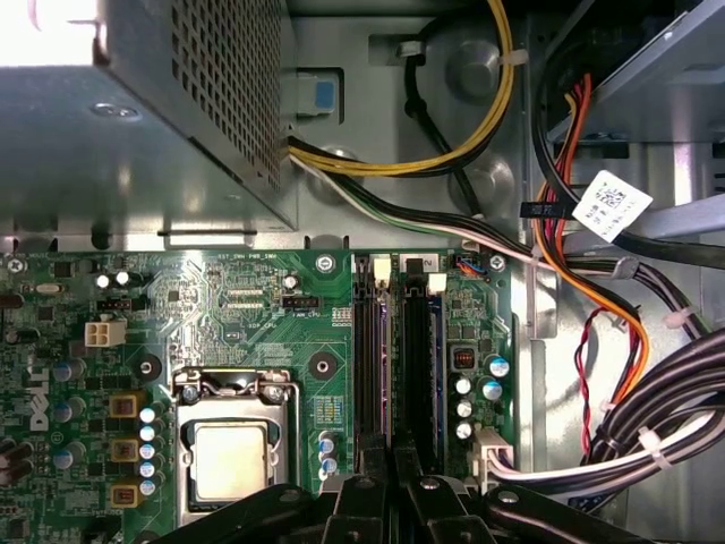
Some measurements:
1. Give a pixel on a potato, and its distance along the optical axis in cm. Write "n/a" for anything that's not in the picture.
n/a
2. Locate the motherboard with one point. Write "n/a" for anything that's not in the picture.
column 238, row 305
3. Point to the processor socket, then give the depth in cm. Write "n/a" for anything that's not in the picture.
column 233, row 453, 18 centimeters
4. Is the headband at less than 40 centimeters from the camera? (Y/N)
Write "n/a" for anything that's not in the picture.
n/a
